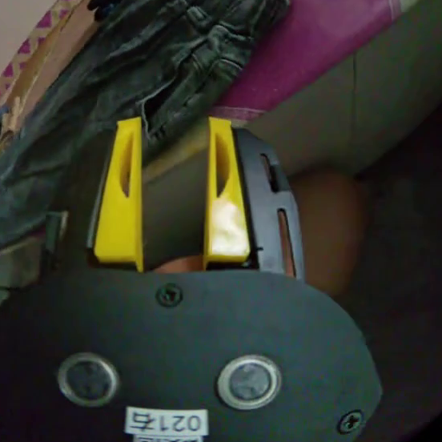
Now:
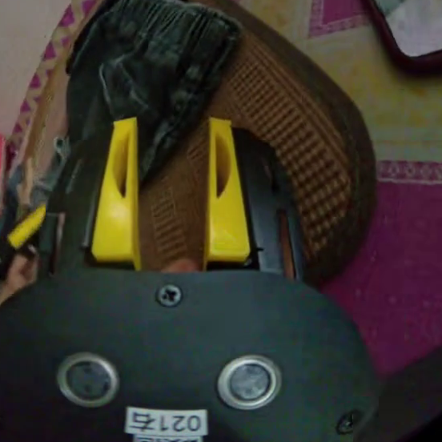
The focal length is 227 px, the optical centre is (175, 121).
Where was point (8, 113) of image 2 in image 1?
out of view
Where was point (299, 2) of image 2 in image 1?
out of view
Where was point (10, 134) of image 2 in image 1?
out of view
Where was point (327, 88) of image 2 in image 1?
out of view
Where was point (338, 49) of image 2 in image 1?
out of view
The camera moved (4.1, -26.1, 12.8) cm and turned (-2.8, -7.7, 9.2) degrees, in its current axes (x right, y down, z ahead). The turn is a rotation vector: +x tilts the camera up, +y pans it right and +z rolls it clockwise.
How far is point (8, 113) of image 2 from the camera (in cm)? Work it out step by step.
Same point in image 1: out of view, so can't triangulate
Estimated depth ≈ 264.8 cm
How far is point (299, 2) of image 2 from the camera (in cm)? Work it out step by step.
Same point in image 1: out of view, so can't triangulate
Estimated depth ≈ 21.9 cm
